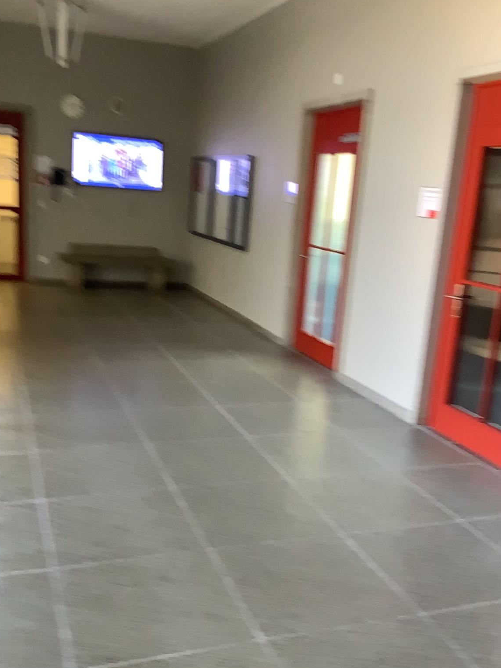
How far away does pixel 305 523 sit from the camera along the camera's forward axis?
3458 millimetres

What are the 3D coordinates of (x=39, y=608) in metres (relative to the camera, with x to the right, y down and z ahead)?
(-0.79, 1.03, 2.59)

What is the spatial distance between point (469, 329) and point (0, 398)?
323cm

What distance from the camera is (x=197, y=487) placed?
3.77 m

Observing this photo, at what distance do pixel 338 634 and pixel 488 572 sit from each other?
922 millimetres

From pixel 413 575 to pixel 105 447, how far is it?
6.53 ft

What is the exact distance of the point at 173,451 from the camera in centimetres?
423

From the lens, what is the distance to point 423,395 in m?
4.93

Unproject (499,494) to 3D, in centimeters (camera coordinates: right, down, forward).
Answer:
(142, 92, 399)

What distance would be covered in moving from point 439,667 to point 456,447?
2320 millimetres

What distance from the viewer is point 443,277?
15.8 ft

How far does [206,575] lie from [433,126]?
11.4 feet

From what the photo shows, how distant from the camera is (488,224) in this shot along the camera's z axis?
4436mm

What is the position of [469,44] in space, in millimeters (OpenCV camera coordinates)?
(1381, -1828, 4461)

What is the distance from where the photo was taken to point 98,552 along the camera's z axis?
3020 millimetres

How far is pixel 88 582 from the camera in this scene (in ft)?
9.15

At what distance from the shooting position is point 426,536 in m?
3.43
